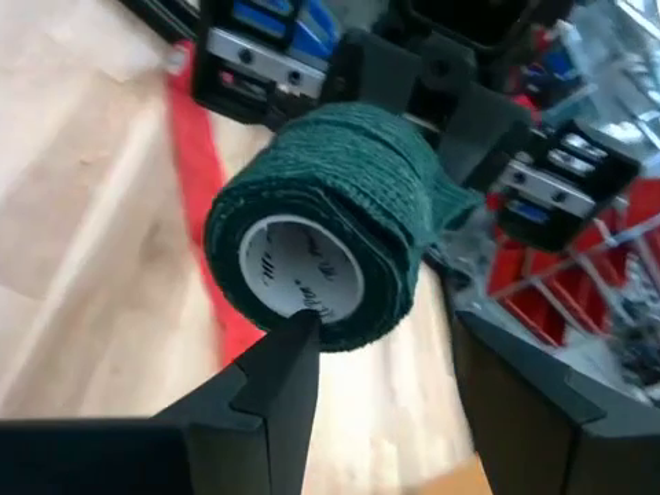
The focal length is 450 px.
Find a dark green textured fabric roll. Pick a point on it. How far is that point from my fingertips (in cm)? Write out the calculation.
Where the fingertips would meet: at (390, 325), depth ≈ 10.9 cm
Dark green textured fabric roll: at (330, 215), depth ≈ 10.0 cm
Forward = object depth − fingertip depth = 10.0 − 10.9 = -0.9 cm
Right of the fingertips ≈ -1.4 cm
Down from the fingertips ≈ -2.6 cm
Distance = √(forward² + right² + down²) = √((-0.9)² + (-1.4)² + (-2.6)²) = 3.1 cm
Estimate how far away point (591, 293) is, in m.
3.265
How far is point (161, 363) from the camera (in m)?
0.299
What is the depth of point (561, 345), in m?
3.501
